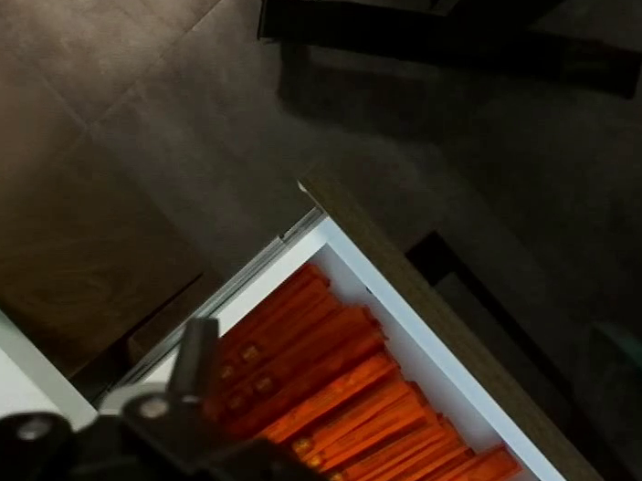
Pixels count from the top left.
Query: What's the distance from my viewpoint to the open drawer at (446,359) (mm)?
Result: About 453 mm
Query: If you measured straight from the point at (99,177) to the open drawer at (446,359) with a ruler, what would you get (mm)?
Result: About 740 mm
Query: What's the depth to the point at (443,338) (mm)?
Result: About 443 mm
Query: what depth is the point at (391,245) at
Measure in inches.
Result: About 17.4 in
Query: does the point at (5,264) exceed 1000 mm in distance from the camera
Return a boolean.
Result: False
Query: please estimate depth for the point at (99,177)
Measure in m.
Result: About 1.028 m
